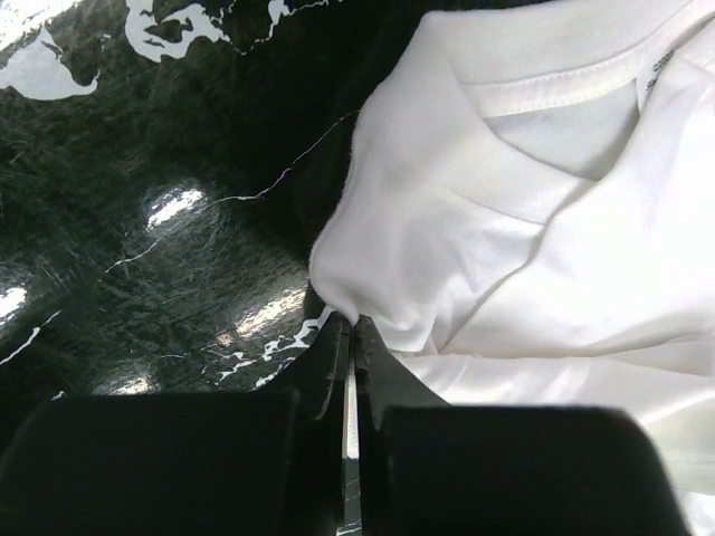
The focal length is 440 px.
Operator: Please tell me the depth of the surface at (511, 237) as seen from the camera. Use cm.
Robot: 16.2 cm
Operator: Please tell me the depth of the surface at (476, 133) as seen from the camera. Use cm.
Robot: 13.7 cm
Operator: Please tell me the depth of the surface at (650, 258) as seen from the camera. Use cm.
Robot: 18.1 cm
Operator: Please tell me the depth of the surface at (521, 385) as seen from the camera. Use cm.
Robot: 17.8 cm
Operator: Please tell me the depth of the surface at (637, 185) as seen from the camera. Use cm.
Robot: 15.5 cm
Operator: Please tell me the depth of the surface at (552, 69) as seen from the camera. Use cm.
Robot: 12.9 cm
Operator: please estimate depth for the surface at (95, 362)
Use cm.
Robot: 15.7 cm
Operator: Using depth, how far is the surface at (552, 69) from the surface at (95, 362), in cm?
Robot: 18.2 cm
